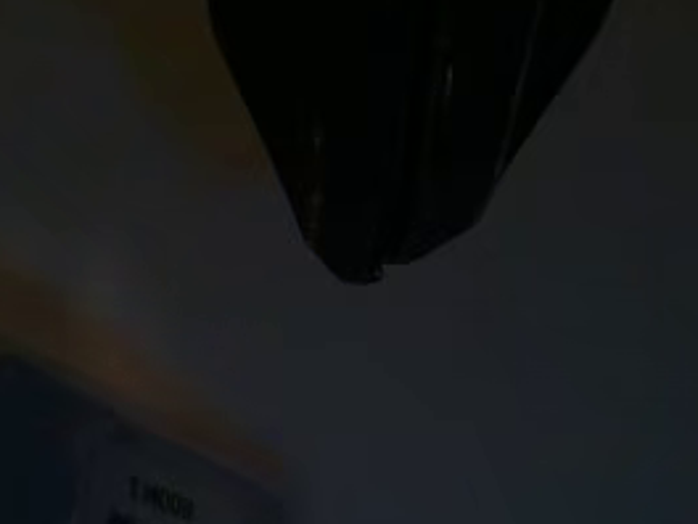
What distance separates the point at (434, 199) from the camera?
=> approximately 0.090 m
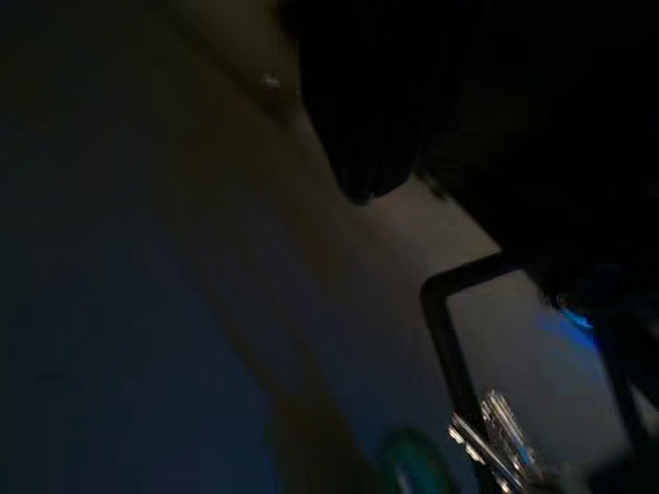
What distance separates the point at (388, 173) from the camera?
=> approximately 0.088 m
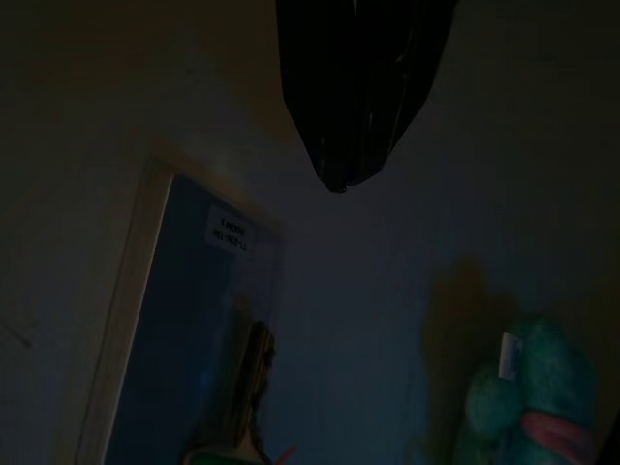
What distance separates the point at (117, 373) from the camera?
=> approximately 0.110 m
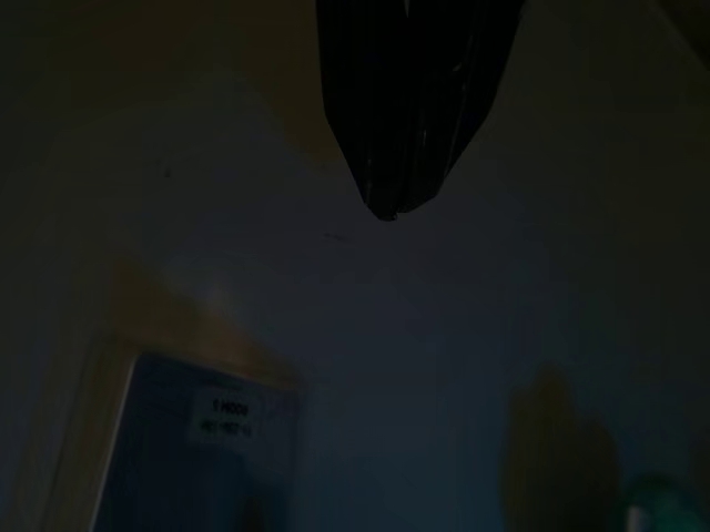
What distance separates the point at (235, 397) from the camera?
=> approximately 0.100 m
